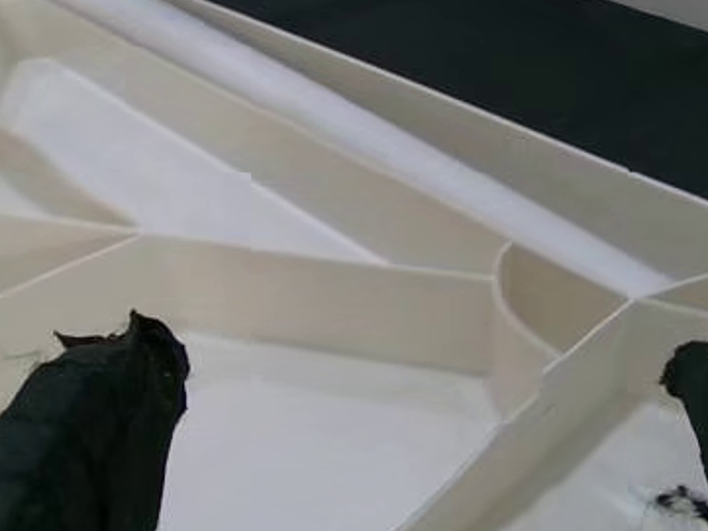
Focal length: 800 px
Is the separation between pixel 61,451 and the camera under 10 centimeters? yes
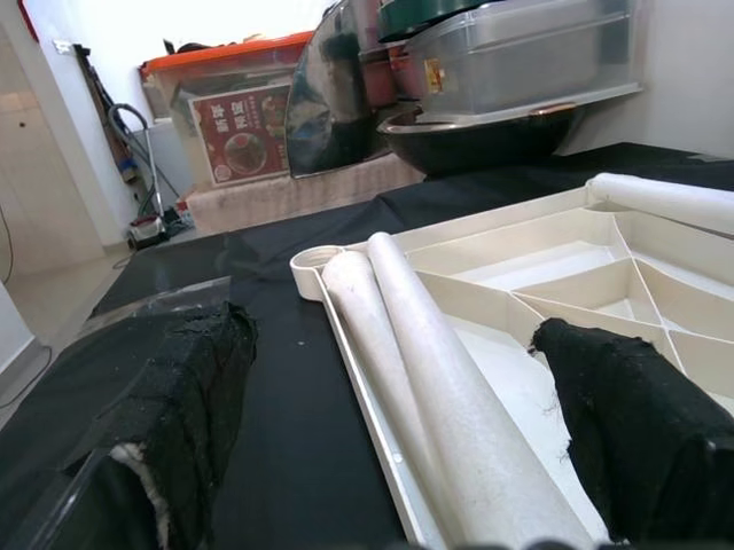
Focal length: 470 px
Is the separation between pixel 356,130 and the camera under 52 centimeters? no
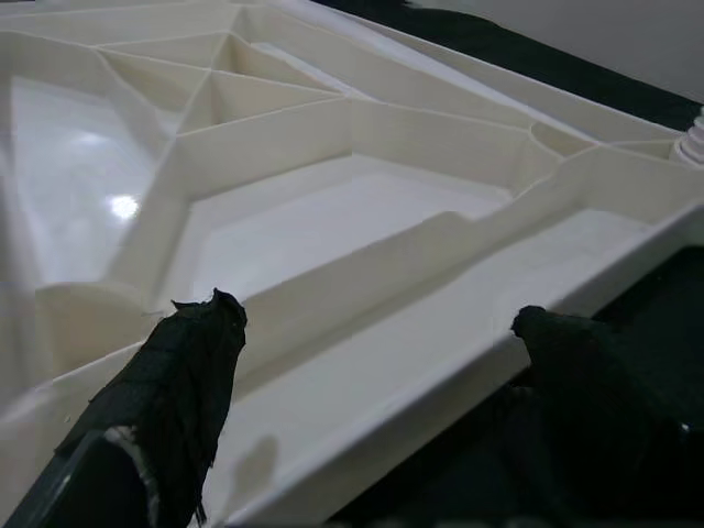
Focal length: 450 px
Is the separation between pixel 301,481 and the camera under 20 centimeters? yes
